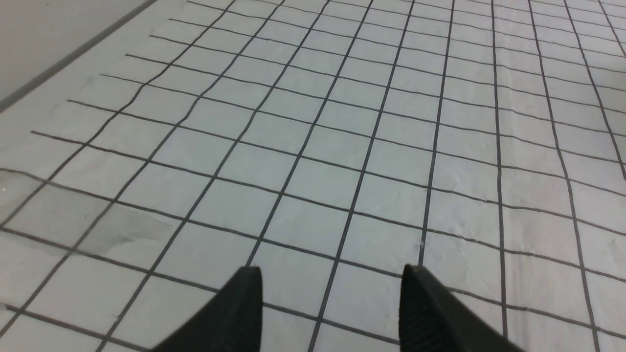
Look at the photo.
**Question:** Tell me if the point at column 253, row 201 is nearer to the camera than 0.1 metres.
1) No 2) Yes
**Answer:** 1

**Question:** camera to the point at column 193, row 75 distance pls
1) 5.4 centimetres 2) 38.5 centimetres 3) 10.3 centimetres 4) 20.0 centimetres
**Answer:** 2

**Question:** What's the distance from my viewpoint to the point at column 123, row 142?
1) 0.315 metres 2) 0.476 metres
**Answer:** 1

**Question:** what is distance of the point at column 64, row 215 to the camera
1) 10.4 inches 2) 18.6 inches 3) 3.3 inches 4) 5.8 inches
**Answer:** 1

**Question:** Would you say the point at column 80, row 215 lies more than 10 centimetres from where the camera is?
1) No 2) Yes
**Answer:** 2

